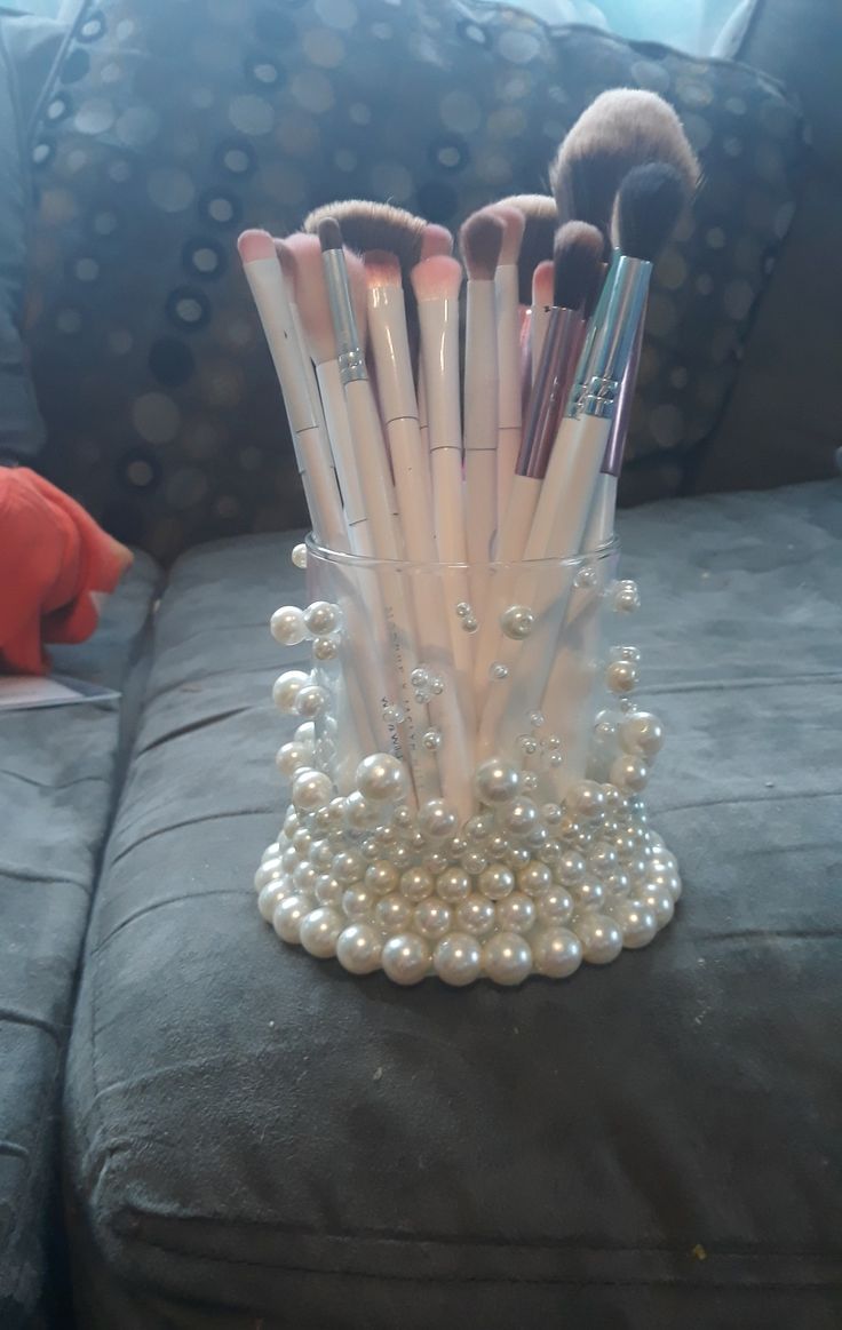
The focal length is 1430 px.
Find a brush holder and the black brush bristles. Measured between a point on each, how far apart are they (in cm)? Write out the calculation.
Brush holder: pixel (466, 772), depth ≈ 39.9 cm
Black brush bristles: pixel (648, 209), depth ≈ 37.5 cm
Offset in the image plane ≈ 15.7 cm
Depth offset = 39.9 - 37.5 = 2.4 cm
Distance = √(offset in the image plane² + depth offset²) = √(15.7² + 2.4²) = 15.9 cm
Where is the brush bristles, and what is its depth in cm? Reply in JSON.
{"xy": [616, 152], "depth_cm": 38.8}
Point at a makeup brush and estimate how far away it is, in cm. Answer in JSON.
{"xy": [481, 381], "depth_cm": 39.6}
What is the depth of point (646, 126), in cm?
38.9
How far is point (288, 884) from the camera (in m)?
0.42
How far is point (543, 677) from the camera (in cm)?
39.8
